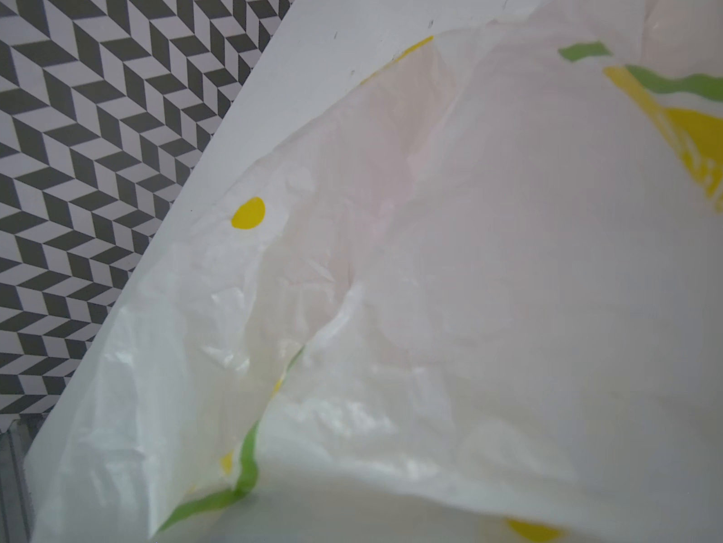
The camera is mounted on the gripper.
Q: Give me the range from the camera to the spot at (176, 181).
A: ~436 mm
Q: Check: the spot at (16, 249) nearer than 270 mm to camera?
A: no
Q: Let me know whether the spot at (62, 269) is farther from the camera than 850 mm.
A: no
